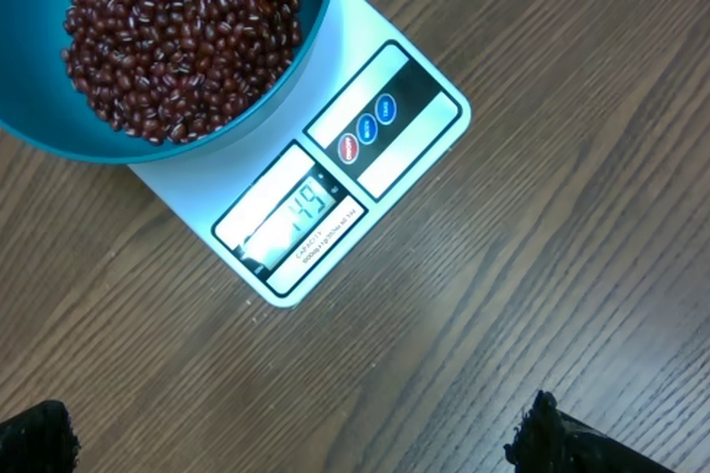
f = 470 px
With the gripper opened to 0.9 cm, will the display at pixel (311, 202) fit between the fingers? no
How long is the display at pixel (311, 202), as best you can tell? 5.3 cm.
